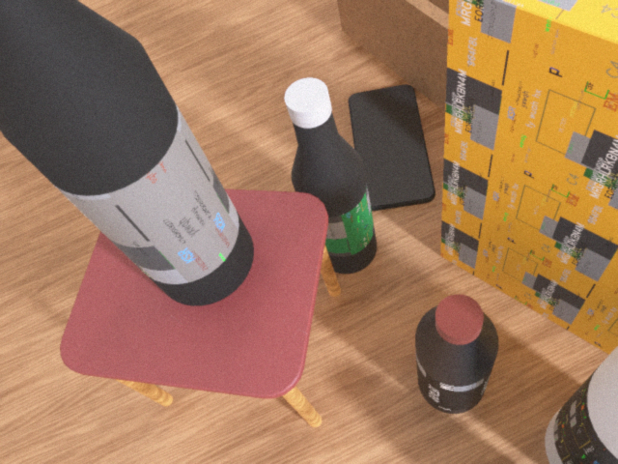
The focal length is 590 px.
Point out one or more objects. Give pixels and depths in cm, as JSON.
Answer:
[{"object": "bottle", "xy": [331, 176], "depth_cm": 44.8}, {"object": "phone", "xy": [391, 147], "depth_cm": 63.6}]

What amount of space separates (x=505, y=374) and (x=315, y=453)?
0.588 ft

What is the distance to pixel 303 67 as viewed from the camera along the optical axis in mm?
726

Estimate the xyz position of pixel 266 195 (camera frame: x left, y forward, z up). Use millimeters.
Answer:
(33, 452, 28)

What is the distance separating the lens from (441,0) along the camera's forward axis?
2.407ft

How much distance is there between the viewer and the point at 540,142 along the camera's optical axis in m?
0.348

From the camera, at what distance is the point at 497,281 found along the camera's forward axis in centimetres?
53.5

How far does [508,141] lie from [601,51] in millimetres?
100

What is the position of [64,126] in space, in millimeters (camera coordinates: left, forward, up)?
(104, 249, 45)

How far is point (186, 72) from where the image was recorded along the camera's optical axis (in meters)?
0.759

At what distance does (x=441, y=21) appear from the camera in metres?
0.558

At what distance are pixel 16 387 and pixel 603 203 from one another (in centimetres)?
55.5

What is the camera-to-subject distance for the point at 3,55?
23.0 cm

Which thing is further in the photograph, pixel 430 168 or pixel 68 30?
pixel 430 168

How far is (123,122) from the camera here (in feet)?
0.851

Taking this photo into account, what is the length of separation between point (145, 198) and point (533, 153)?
23.1 cm

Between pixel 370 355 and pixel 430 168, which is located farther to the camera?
pixel 430 168

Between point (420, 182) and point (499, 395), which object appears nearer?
point (499, 395)
